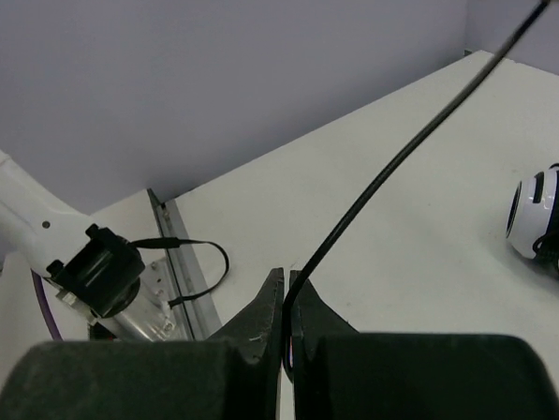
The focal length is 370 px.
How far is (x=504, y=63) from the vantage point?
70.0cm

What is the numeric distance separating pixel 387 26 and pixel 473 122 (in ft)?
0.814

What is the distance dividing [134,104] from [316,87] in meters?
0.328

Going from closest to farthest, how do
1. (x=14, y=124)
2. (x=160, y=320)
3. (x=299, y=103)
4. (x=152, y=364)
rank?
(x=152, y=364)
(x=160, y=320)
(x=14, y=124)
(x=299, y=103)

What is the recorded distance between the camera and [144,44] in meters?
0.545

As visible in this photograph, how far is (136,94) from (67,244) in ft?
1.056

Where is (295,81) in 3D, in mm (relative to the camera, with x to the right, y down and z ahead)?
(29, -236, 677)

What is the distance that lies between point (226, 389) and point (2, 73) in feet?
2.049

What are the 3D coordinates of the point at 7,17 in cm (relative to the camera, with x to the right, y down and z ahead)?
(-33.9, -24.1, 47.0)

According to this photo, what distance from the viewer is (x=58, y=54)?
1.679 ft

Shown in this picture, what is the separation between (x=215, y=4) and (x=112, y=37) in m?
0.156

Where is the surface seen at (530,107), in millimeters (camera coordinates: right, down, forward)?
(412, -168, 590)

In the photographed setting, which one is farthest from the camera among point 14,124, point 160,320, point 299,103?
point 299,103

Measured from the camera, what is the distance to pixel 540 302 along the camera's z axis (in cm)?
37.0

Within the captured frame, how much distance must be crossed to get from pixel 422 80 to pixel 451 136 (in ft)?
0.648

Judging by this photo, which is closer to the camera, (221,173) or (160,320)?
(160,320)

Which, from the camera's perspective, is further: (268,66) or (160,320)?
(268,66)

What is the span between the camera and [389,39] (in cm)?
70.8

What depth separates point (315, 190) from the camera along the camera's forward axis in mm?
582

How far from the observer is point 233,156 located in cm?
71.5

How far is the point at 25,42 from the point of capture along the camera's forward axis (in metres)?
0.490

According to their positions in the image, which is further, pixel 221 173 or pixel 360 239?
pixel 221 173

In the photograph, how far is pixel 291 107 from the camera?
704 mm
